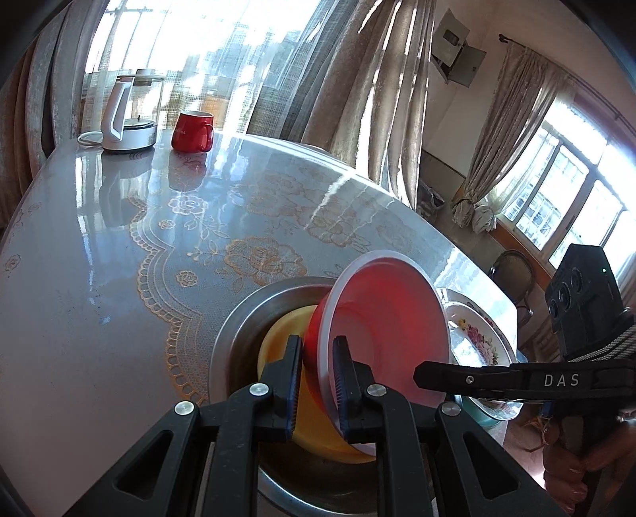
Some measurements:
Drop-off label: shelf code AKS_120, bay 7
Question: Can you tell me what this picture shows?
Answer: A black gripper is holding a bowl above other bowls on a shiny patterned table, with a kettle, a mug and curtained windows behind.

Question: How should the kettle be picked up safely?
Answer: Hold it by its white handle and keep it upright in case there is hot liquid inside.

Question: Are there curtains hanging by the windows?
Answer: Yes, curtains hang by the windows.

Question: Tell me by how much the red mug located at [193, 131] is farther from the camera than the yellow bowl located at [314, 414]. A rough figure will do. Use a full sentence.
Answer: The additional distance from the camera to the red mug located at [193, 131], beyond the yellow bowl located at [314, 414], is 10 in.

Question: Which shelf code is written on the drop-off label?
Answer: AKS_120

